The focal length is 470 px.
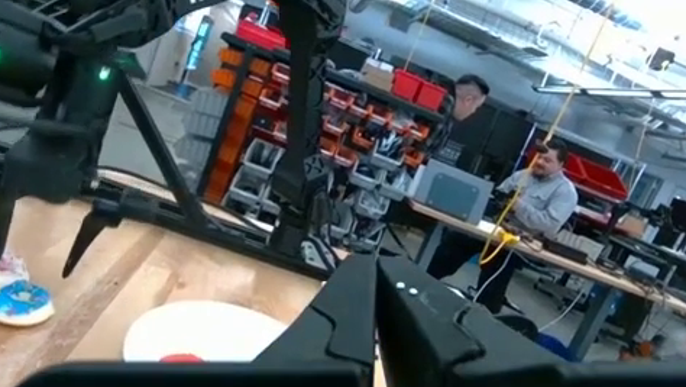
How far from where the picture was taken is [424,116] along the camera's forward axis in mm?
2158

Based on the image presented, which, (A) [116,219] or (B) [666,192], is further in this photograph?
(B) [666,192]

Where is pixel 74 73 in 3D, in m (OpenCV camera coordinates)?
(-0.219, -0.098, 0.369)

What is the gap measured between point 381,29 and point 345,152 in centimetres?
281.3

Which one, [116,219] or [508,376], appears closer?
[508,376]

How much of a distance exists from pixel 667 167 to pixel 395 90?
13.249 ft

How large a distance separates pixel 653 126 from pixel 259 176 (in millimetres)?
4357

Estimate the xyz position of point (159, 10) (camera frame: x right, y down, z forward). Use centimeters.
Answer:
(-16.3, -16.2, 40.3)

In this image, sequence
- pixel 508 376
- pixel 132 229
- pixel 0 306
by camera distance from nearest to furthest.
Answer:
pixel 508 376, pixel 0 306, pixel 132 229

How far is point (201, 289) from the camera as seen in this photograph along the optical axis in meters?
0.545

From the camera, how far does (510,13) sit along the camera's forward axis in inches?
162.63

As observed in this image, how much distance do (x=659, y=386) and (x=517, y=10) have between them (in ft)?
15.238

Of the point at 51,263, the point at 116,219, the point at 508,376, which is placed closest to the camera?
the point at 508,376

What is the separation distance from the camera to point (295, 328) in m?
0.066

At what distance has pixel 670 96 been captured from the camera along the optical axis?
436.2cm

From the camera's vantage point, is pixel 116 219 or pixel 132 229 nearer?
pixel 116 219

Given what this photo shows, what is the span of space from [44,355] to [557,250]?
2.493 metres

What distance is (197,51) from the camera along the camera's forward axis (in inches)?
164.37

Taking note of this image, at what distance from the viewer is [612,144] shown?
188.81 inches

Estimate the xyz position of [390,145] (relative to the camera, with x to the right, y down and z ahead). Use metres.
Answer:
(0.215, -0.221, 2.155)

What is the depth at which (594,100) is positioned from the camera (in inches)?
186.87

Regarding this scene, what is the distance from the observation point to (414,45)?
4.592 metres

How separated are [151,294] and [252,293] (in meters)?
0.132
